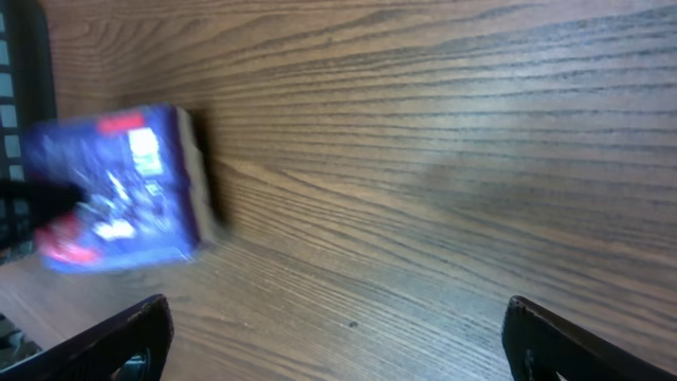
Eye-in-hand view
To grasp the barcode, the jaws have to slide left.
